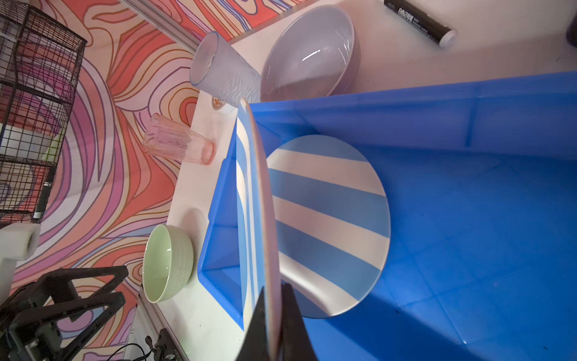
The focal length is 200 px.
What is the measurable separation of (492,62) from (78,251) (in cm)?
86.4

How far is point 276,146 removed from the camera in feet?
1.139

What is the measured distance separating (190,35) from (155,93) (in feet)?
0.670

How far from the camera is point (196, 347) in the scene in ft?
1.355

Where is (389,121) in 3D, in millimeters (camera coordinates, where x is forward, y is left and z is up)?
(189, -105, 50)

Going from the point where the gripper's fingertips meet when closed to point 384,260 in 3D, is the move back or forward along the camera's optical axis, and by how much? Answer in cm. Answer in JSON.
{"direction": "forward", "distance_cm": 9.3}

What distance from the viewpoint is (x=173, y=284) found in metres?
0.412

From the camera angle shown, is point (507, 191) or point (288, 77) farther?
point (288, 77)

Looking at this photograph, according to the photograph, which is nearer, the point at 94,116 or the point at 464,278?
the point at 464,278

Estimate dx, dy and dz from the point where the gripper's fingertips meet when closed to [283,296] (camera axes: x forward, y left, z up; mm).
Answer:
(-13, -3, 6)

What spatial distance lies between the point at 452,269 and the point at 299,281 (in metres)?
0.151

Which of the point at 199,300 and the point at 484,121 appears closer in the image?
the point at 484,121

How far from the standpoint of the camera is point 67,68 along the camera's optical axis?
0.455 m

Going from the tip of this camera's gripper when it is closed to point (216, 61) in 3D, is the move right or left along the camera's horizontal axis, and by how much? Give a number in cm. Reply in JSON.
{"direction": "left", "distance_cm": 8.7}

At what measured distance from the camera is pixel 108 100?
1.760 ft

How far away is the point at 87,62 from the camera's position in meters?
0.499

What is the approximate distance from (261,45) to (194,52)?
322 millimetres

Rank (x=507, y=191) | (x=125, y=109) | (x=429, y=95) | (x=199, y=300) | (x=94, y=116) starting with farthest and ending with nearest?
1. (x=125, y=109)
2. (x=94, y=116)
3. (x=199, y=300)
4. (x=507, y=191)
5. (x=429, y=95)

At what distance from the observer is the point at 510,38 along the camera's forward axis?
19.4cm

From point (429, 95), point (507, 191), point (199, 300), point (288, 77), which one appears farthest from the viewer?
point (199, 300)

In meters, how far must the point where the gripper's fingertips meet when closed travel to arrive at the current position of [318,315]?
0.157

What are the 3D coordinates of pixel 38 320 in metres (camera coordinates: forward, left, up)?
(0.185, 0.220, -0.122)

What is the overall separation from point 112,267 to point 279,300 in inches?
12.93

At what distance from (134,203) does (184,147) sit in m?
0.310

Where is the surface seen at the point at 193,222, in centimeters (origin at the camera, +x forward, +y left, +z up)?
(51.3, 21.1, -10.2)

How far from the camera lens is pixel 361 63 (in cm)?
29.2

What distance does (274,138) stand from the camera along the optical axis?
339mm
